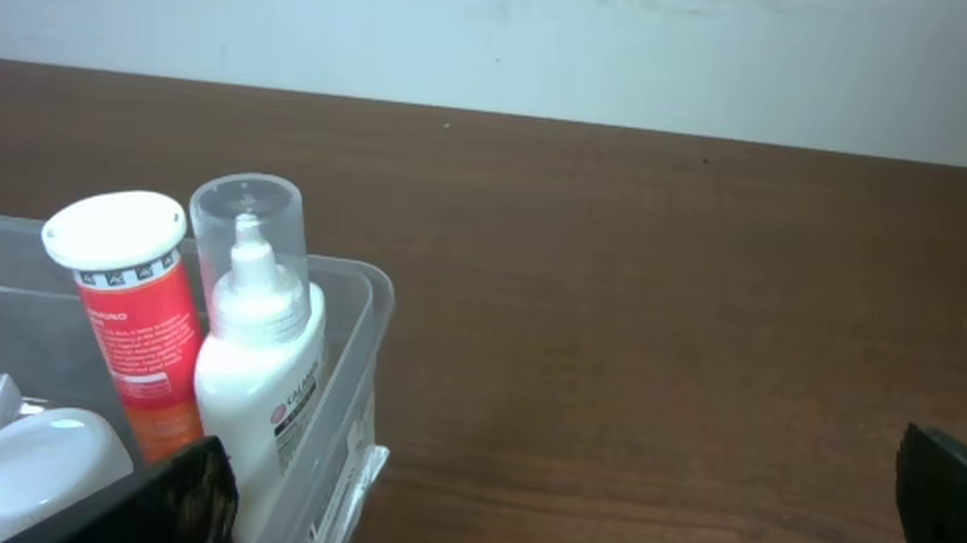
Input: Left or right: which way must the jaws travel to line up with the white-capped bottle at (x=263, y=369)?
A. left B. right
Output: A
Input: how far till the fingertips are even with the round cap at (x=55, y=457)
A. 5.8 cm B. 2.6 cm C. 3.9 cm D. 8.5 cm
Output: C
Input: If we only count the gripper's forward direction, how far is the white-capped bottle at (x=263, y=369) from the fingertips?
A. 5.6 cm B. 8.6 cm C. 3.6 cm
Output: B
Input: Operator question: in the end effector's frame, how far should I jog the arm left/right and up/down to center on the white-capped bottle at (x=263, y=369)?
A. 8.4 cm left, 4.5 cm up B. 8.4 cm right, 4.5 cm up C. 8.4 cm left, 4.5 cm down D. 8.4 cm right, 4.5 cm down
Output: C
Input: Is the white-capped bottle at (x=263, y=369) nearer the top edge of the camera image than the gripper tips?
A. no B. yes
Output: B
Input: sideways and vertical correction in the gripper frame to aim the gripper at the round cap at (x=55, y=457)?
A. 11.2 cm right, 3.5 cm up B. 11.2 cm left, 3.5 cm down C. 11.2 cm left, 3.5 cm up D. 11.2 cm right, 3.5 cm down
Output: B
